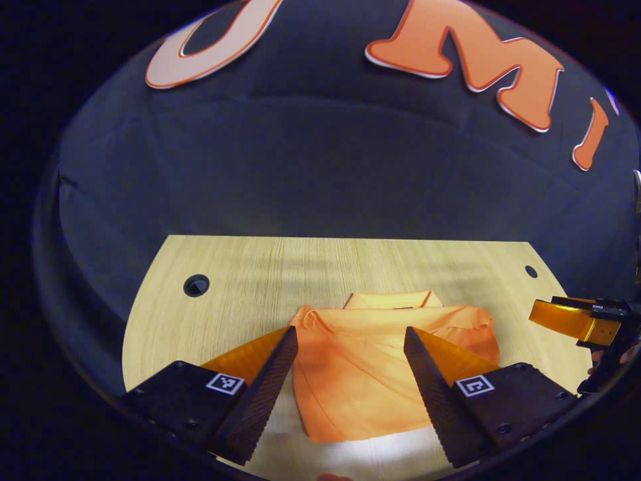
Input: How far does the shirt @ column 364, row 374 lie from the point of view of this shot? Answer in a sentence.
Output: The estimated depth of the shirt @ column 364, row 374 from the camera is 25 centimetres.
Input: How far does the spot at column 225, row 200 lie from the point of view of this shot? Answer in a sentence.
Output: The estimated depth of the spot at column 225, row 200 from the camera is 40 centimetres.
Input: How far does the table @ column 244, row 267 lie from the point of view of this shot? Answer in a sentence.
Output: The estimated depth of the table @ column 244, row 267 from the camera is 43 centimetres.
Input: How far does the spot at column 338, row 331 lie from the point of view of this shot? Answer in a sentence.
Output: The estimated depth of the spot at column 338, row 331 from the camera is 32 centimetres.
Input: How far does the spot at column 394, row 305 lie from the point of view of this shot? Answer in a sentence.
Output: The estimated depth of the spot at column 394, row 305 from the camera is 36 centimetres.
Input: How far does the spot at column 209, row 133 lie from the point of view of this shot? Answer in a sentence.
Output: The estimated depth of the spot at column 209, row 133 from the camera is 27 centimetres.
